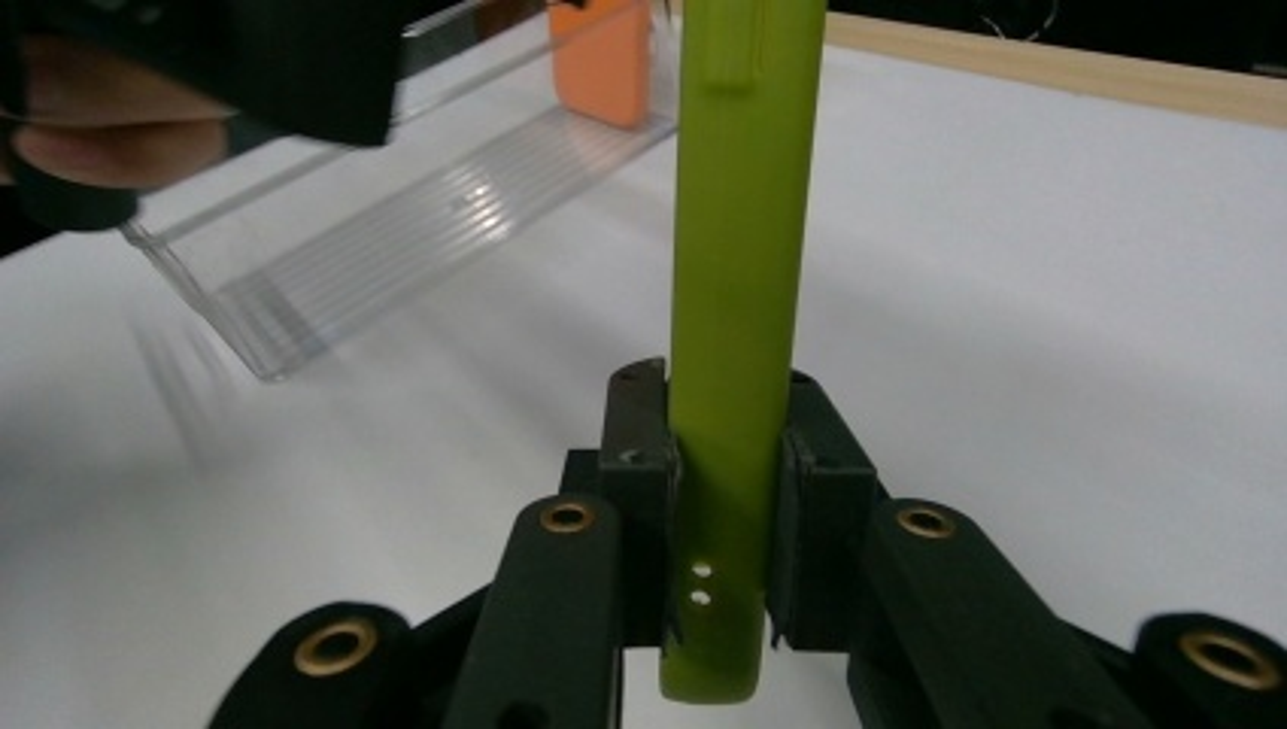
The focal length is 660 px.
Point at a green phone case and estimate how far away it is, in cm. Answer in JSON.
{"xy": [754, 37], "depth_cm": 6.8}
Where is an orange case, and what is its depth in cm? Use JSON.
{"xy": [596, 34], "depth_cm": 34.3}
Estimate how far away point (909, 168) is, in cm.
30.5
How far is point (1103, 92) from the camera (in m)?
0.362
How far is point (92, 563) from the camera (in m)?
0.226
